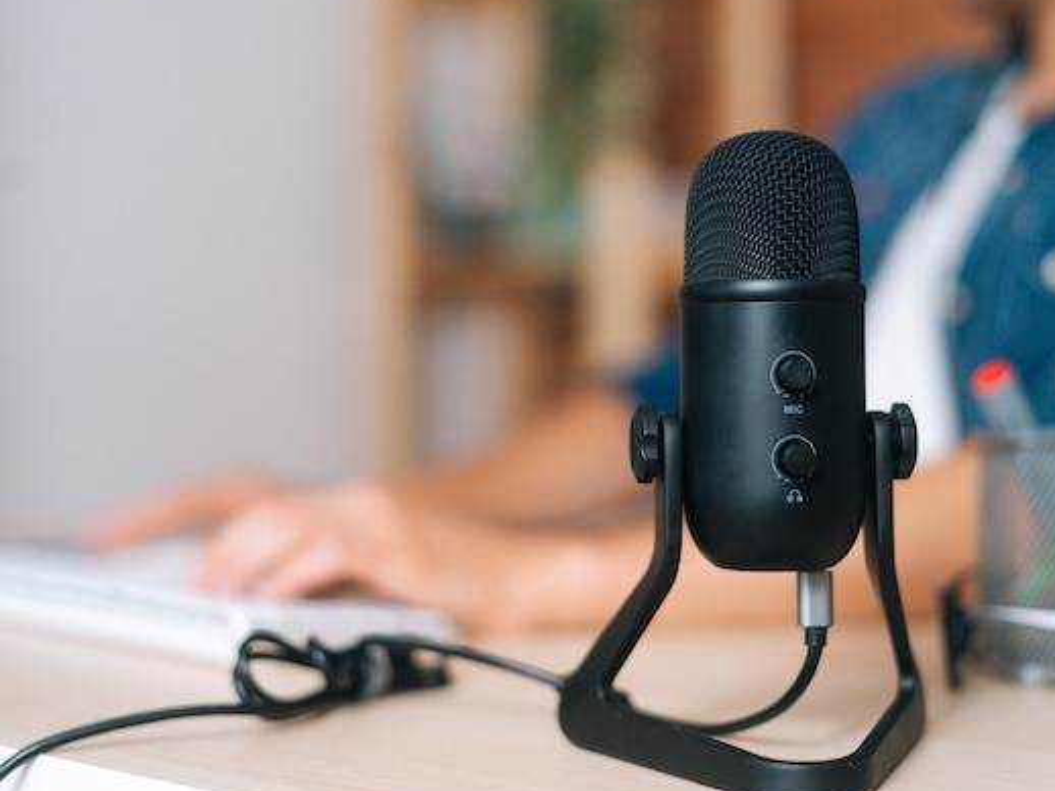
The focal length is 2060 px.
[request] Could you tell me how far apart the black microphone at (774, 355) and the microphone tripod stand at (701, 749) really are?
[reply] ~0.136 meters
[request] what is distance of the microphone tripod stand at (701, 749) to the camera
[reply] 0.697 meters.
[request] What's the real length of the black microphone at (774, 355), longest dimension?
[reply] 0.149 meters or so.
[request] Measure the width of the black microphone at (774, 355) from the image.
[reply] Probably around 0.060 meters.
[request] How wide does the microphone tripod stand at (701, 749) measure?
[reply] Somewhere near 0.111 meters.
